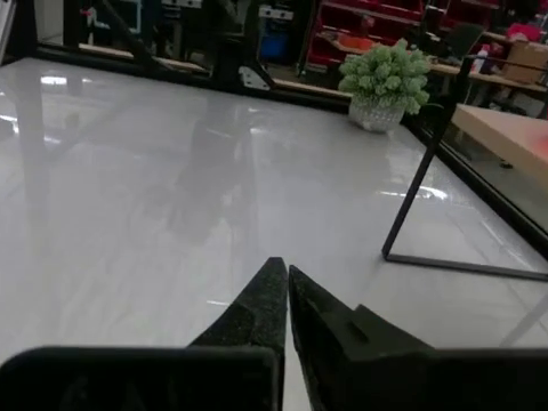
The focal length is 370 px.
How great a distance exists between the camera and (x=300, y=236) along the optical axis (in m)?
0.354

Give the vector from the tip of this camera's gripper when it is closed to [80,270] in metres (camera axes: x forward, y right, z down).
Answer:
(0.145, -0.140, 0.027)

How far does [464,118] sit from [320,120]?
411mm

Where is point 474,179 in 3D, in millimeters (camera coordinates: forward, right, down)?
(554, 286, -37)

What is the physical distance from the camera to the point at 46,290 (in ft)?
0.763

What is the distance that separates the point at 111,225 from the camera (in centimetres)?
30.1

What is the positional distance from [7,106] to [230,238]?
352 millimetres

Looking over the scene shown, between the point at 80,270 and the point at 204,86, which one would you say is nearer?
the point at 80,270

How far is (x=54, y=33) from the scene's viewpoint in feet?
2.131

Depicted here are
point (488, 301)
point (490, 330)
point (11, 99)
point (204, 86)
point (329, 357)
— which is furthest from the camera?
point (204, 86)

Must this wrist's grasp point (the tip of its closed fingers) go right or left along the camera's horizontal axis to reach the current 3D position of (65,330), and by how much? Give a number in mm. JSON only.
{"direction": "left", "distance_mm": 127}

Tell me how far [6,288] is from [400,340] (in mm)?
256

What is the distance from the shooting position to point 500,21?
131.33 inches

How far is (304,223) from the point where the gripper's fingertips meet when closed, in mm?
266

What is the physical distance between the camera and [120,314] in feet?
0.763

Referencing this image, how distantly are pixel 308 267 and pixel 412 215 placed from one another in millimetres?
184

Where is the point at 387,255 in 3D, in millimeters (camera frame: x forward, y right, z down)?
(351, 104, 46)

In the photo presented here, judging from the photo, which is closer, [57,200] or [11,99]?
[57,200]

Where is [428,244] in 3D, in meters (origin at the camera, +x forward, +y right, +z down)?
(0.396, 0.159, 0.041)

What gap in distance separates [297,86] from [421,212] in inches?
16.30

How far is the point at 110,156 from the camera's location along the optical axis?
394 mm

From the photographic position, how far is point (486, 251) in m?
0.411

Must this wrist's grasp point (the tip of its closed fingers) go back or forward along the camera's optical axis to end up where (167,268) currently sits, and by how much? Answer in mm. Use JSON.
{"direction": "forward", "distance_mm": 167}

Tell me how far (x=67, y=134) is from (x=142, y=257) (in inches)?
9.12

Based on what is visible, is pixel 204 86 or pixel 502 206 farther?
pixel 204 86

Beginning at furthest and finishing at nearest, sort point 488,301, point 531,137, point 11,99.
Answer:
point 11,99, point 488,301, point 531,137

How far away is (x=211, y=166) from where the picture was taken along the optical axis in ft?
1.411
